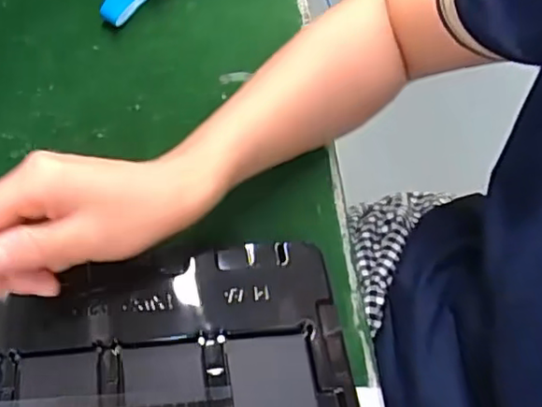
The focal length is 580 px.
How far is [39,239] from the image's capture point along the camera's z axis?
27.8cm

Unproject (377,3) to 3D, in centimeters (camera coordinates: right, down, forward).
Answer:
(7.1, -14.2, 41.8)

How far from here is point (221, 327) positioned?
1.189ft

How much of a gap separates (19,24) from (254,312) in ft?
1.004

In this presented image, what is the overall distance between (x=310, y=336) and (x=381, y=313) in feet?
0.470

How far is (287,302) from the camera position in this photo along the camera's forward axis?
37.3 cm

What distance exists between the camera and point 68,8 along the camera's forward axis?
46.6 cm

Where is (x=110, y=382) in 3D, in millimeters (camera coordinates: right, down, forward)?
(-96, 104, 344)

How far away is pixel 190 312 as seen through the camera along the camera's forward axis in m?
0.361

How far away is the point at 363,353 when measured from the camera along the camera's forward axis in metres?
0.392

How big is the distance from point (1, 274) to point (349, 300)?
0.744 feet

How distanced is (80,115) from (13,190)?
16.8cm

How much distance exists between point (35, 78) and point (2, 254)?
0.702ft

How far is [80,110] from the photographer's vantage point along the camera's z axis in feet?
1.401

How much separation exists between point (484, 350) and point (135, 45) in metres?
0.320

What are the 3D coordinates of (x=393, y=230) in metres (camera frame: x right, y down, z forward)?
(0.098, 0.019, 0.550)

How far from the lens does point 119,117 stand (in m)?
0.432

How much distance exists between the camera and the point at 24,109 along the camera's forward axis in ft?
1.386
